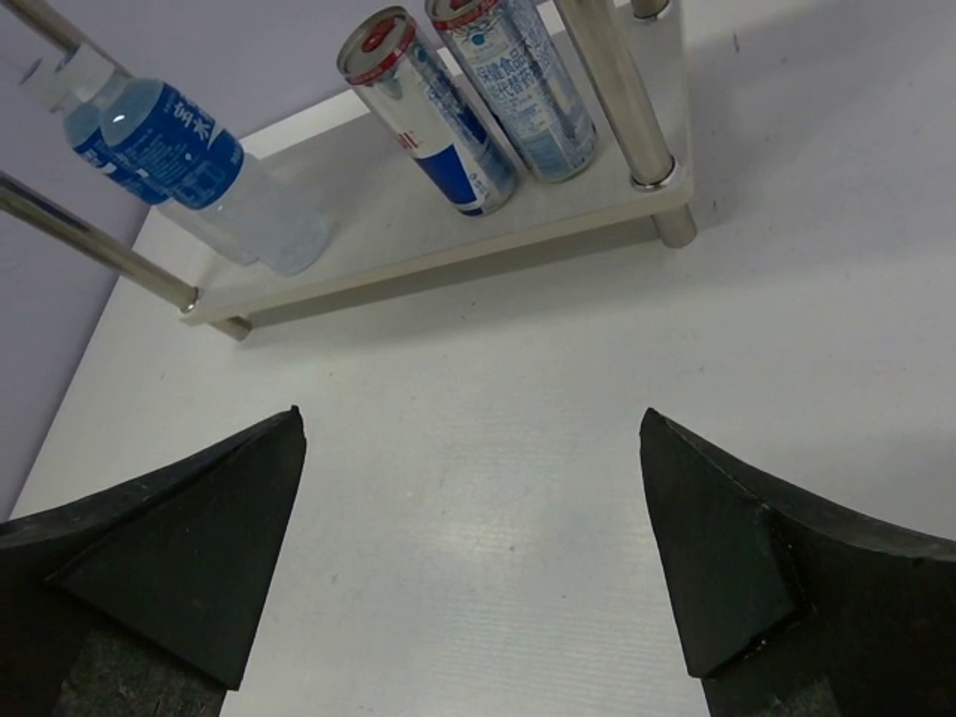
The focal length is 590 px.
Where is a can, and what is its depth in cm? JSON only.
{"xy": [390, 63], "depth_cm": 32.0}
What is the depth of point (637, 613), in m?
0.318
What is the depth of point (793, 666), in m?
0.073
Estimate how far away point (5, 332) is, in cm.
74.4
